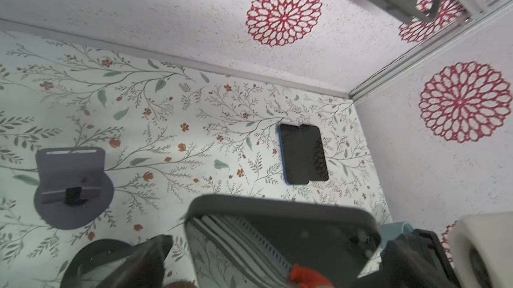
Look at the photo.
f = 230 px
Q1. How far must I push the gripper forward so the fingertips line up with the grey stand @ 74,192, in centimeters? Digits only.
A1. 15.6

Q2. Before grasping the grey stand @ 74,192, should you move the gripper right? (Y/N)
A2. N

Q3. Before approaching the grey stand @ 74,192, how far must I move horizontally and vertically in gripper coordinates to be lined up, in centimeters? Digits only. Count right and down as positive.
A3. (-25.1, 11.6)

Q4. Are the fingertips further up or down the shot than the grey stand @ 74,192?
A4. down

